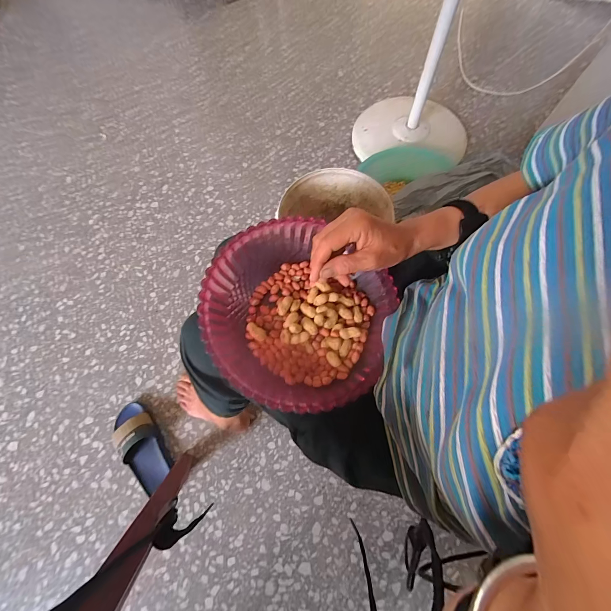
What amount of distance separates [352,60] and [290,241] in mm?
1407

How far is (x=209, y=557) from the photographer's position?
62.4 centimetres

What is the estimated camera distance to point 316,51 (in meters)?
1.39

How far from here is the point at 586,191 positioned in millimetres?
215

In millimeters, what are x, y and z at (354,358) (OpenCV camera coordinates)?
(61, 66, 358)

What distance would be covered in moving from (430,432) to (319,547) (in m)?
0.57

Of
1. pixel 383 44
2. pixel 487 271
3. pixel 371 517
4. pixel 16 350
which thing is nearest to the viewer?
pixel 487 271

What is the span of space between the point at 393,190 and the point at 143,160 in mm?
943

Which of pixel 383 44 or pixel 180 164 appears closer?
pixel 180 164

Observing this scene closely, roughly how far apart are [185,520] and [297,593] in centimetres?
29.2

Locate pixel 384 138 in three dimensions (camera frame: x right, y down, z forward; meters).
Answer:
(0.287, -0.609, 1.085)

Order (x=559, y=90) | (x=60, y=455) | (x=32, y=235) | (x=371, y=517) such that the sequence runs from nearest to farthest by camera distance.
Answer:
(x=371, y=517) < (x=60, y=455) < (x=32, y=235) < (x=559, y=90)

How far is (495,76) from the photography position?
1.27m

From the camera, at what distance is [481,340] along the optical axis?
237mm

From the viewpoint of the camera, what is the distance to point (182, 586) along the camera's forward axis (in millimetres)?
606

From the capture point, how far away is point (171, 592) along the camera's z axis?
601 mm

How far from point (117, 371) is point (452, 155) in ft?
4.20

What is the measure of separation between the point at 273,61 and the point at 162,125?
0.60 metres

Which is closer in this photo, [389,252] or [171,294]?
[389,252]

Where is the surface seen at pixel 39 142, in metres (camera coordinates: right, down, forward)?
(-1.080, -0.658, 1.175)

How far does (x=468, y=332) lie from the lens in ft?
0.83

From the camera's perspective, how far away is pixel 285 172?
1064 mm

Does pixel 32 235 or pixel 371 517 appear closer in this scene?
pixel 371 517
